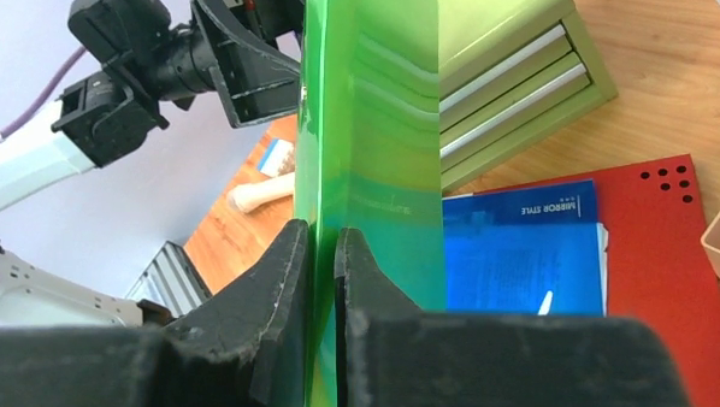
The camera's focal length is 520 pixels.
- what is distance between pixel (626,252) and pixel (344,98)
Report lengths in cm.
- My estimate is 41.5cm.
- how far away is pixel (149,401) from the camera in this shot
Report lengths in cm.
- Close to 3.4cm.
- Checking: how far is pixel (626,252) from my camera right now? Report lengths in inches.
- It's roughly 18.7in from the lens.
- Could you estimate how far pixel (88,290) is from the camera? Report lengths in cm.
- Depth: 63.9cm.
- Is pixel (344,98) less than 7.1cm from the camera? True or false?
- false
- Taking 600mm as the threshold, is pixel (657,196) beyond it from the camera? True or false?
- false
